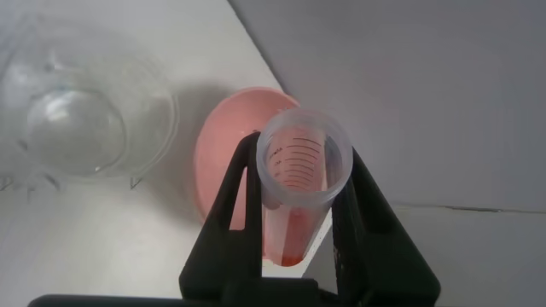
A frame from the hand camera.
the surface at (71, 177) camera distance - 211 millimetres
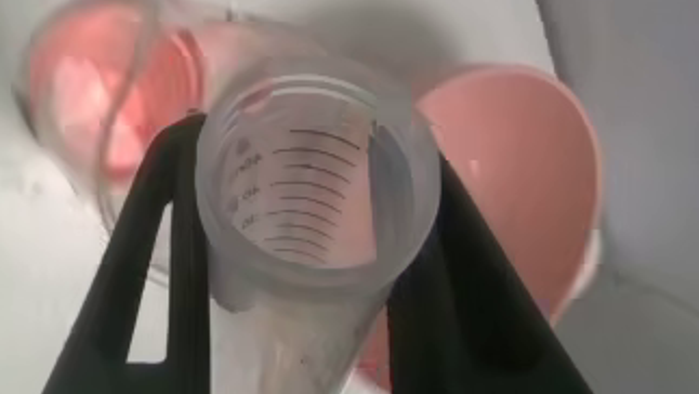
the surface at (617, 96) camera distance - 394 millimetres
